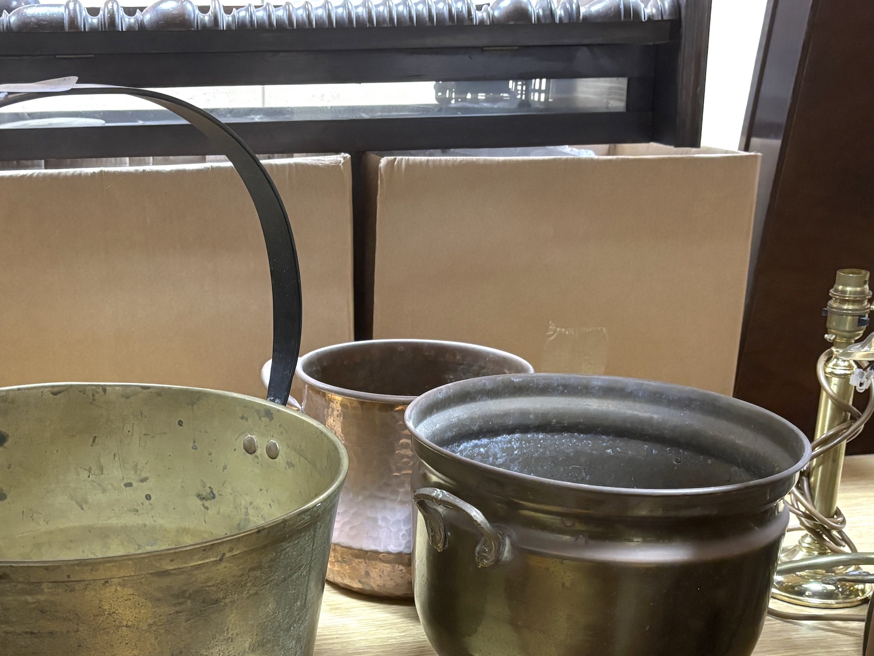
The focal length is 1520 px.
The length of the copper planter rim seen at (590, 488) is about 0.229 m.
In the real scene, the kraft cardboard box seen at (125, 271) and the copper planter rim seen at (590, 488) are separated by 0.545 m, point to point.
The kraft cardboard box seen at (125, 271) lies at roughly 1.255 m from the camera.
